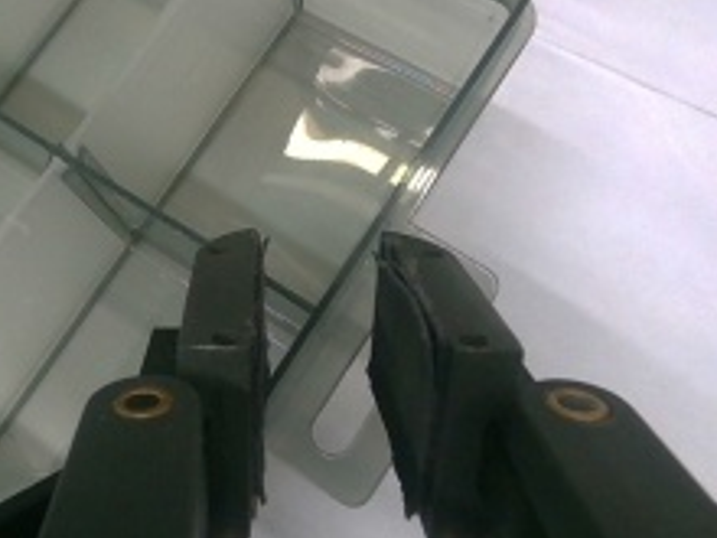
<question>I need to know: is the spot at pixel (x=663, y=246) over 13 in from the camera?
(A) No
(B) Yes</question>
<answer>(A)</answer>
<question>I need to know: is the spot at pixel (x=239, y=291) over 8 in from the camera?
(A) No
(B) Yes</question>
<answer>(A)</answer>
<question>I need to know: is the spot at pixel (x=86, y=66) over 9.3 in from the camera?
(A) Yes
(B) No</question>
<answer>(B)</answer>
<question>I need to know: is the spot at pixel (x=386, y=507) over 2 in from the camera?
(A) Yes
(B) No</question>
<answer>(A)</answer>
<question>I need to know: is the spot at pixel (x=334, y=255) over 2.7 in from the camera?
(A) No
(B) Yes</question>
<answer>(B)</answer>
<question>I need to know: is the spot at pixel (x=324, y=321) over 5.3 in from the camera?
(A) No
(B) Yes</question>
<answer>(A)</answer>
